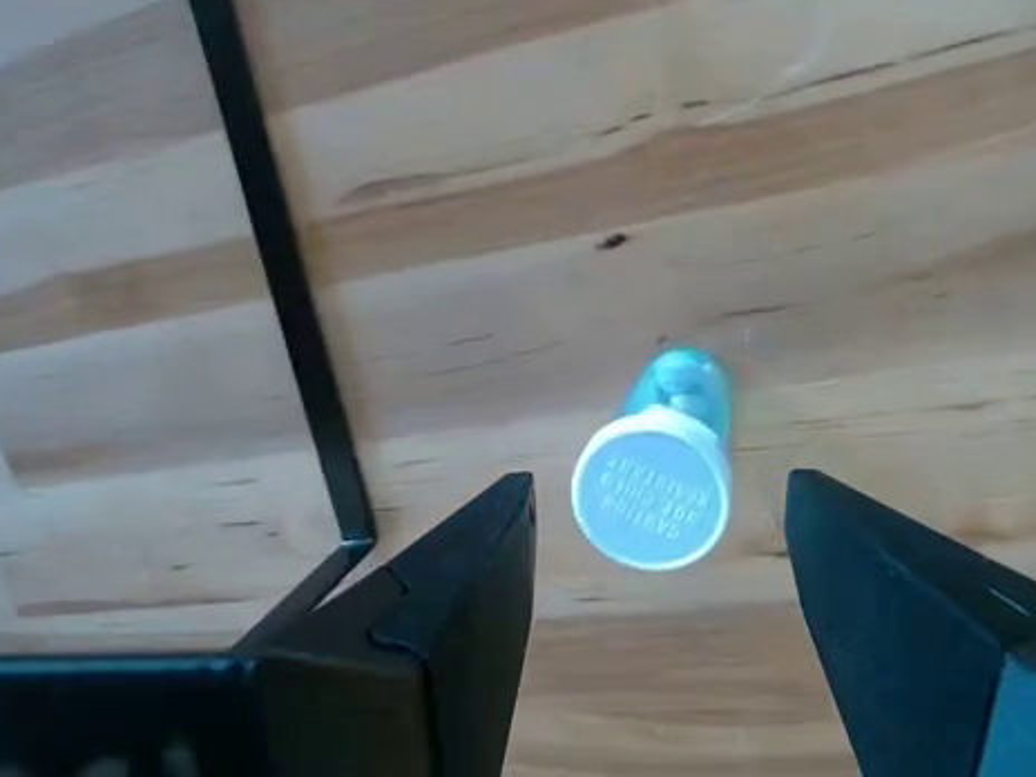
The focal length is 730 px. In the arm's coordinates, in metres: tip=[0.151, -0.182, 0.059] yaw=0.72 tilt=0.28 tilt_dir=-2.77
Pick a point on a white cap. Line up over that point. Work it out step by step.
White cap: pixel (650, 487)
Spot straight below the gripper: (681, 480)
Gap right in the picture ~ -0.005 m
Gap up in the picture ~ -0.001 m
Picture right, in the arm's axes = (cos(yaw), sin(yaw)) = (cos(0.72), sin(0.72)) = (0.752, 0.659)
Picture up, in the arm's axes = (-sin(yaw), cos(yaw)) = (-0.659, 0.752)
Move = gap right * picture right + gap up * picture up = -0.005 * (0.752, 0.659) + (-0.001) * (-0.659, 0.752) = (-0.003, -0.004) m
Target = tip + move = (0.151, -0.182) + (-0.003, -0.004) = (0.148, -0.186) m
Distance to move = sqrt((-0.003)**2 + (-0.004)**2) = 0.005 m
Lined up to begin with (within 0.02 m)? 0.005 < 0.02, so yes
